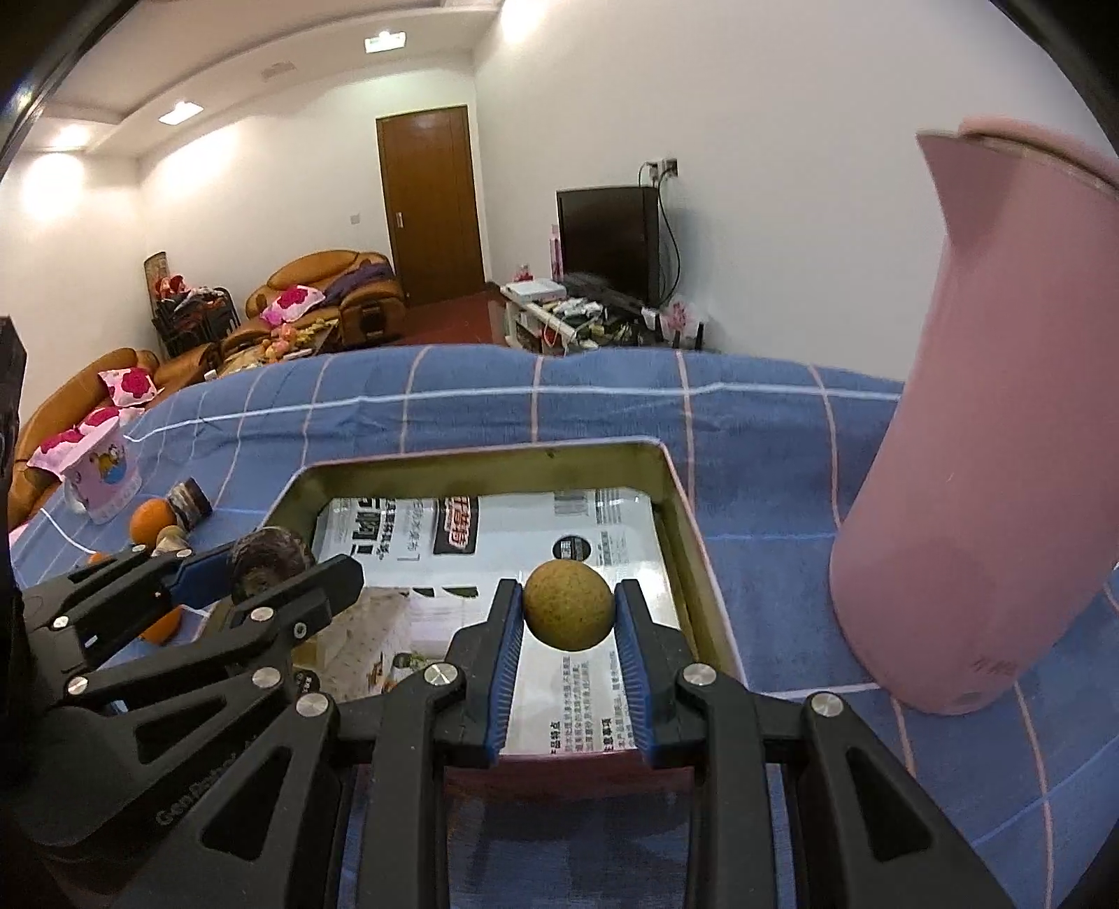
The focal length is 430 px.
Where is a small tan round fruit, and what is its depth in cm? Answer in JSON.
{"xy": [568, 600], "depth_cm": 10.7}
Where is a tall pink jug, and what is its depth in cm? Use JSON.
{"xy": [918, 607], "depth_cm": 11.6}
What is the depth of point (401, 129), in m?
2.82
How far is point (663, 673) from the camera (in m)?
0.08
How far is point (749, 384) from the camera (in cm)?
23.5
